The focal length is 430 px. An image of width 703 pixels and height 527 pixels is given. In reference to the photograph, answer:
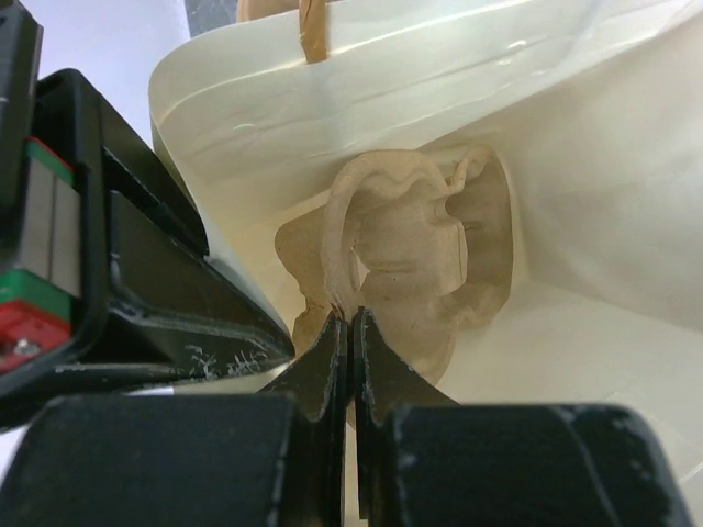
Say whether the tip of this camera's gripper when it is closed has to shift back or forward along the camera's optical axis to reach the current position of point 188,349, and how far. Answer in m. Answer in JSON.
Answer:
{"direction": "back", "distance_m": 0.050}

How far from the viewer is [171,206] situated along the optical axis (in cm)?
8.9

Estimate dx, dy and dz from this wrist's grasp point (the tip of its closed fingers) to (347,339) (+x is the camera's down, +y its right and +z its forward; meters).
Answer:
(0.001, -0.001, -0.034)

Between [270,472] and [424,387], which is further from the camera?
[424,387]

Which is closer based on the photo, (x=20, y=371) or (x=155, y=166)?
(x=20, y=371)

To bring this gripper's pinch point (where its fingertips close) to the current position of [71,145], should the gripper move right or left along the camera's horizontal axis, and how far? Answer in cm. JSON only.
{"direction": "left", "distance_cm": 4.3}

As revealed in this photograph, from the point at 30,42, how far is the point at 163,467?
0.073m

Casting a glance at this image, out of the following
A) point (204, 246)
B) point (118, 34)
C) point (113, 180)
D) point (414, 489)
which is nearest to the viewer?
point (414, 489)

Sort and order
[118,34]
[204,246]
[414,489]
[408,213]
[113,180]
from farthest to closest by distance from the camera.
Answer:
1. [118,34]
2. [408,213]
3. [204,246]
4. [113,180]
5. [414,489]

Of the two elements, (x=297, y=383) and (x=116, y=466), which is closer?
(x=116, y=466)

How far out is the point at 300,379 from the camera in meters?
0.087

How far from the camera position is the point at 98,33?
0.494 m

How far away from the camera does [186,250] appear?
0.087 metres

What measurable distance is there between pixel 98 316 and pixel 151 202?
1.47 inches

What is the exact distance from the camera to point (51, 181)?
0.055m

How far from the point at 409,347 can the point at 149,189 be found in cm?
13.8

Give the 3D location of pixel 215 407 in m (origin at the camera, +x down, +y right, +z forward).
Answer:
(0.011, -0.011, 0.034)

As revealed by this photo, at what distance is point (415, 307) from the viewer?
0.199 meters

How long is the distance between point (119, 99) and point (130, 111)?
0.68 inches

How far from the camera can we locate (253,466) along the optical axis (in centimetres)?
3.1

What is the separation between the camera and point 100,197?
0.208 ft

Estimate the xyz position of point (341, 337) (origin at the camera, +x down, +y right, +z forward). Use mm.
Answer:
(19, -4, 114)

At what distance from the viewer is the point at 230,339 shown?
10.4 cm

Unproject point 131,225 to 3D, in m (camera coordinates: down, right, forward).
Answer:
(-0.006, -0.036, 0.069)

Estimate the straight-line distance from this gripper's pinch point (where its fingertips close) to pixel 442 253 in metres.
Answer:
0.068

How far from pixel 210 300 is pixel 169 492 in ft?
0.196

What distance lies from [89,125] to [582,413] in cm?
8.3
